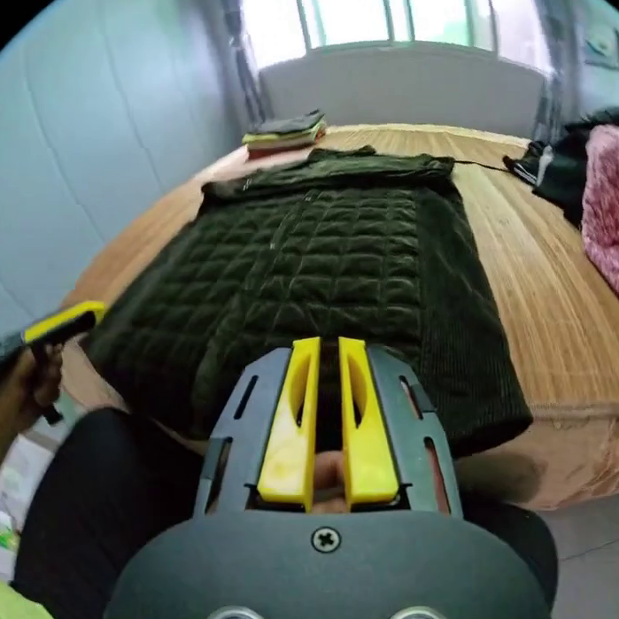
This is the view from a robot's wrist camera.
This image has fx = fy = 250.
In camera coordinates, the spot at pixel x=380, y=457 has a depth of 60mm.
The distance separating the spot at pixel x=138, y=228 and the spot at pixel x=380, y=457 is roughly 799mm.
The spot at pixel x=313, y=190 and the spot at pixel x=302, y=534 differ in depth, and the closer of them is the spot at pixel x=302, y=534.
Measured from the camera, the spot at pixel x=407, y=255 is 256mm away.
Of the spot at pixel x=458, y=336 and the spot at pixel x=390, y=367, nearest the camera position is the spot at pixel x=390, y=367.
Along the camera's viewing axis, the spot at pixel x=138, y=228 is 608mm out.
